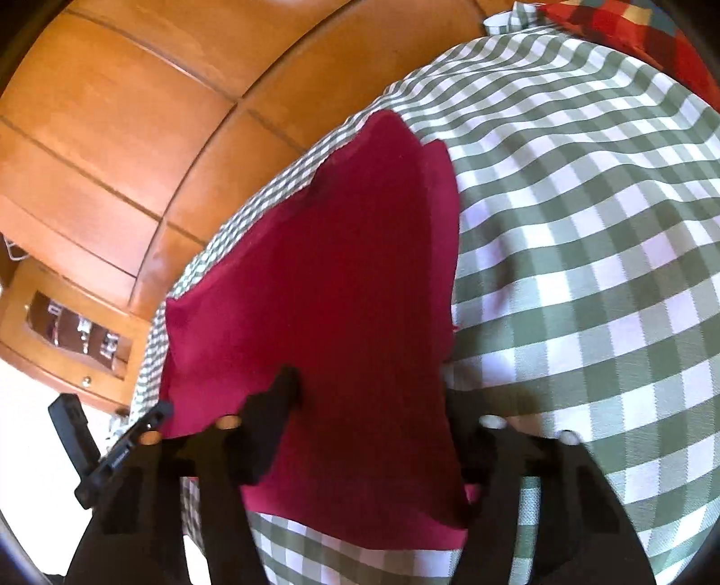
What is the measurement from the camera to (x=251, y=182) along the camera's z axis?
0.485 metres

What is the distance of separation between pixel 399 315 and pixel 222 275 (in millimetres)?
224

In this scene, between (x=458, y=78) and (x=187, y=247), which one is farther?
(x=187, y=247)

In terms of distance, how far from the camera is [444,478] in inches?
2.98

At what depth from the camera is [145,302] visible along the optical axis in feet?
2.906

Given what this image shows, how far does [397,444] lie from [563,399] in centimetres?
6.4

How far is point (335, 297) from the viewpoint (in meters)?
0.146

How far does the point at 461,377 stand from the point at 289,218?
0.179m

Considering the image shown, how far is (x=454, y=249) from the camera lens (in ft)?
0.415

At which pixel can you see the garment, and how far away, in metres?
(351, 288), 0.141 metres

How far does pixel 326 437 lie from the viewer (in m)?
0.110

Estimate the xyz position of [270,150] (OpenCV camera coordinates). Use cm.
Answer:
(-15.9, -26.9, 42.7)

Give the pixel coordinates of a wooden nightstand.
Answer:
[66,323]

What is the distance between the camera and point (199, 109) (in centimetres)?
33.2

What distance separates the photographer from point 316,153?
1.073 ft

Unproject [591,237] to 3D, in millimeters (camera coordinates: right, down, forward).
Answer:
(104, -28, 90)

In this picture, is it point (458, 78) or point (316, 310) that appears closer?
point (316, 310)

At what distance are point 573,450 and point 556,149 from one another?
14.9 cm

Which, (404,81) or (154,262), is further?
(154,262)
